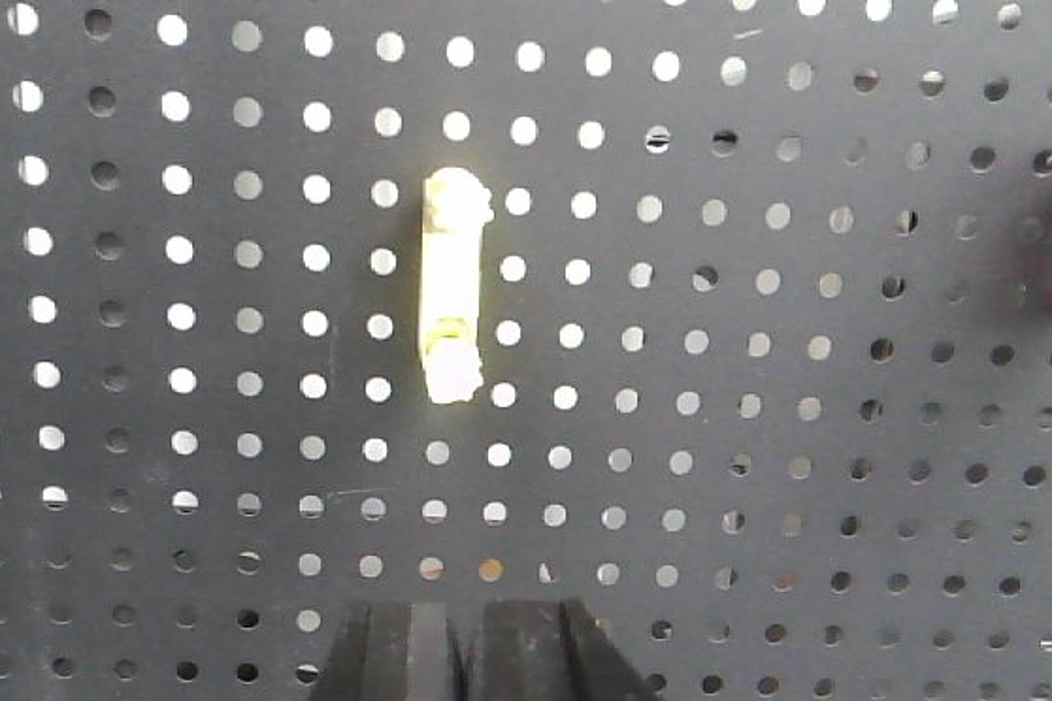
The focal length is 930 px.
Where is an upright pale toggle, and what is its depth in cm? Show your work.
Position in the image: (449, 283)
Opposite edges: (449, 404), (458, 169)
Apparent size = sqrt((458 - 449)^2 + (404 - 169)^2) = 235 px
True size: about 5.6 cm
Depth = focal length * true size / apparent size = 930 * 5.6 / 235 = 22.2 cm
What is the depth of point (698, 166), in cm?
22.7
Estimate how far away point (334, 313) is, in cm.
23.1
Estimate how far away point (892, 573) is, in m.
0.26
